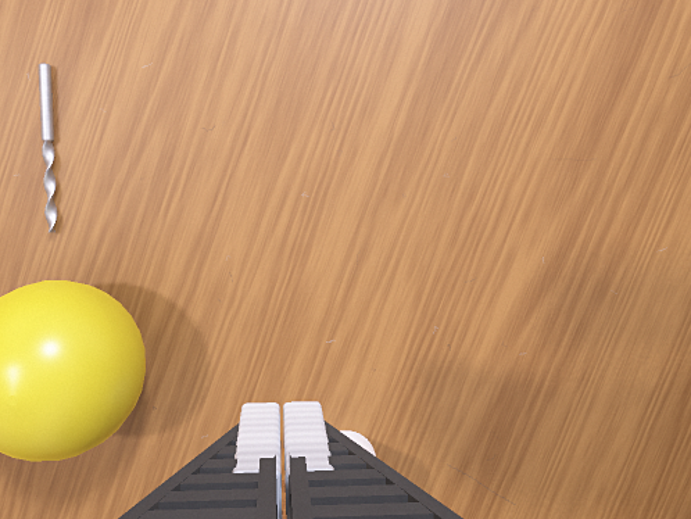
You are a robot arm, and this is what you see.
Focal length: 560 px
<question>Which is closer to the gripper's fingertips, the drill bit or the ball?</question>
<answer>the ball</answer>
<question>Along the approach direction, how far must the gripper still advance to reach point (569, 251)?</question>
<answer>115 mm</answer>
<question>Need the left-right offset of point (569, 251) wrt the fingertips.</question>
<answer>125 mm to the right</answer>
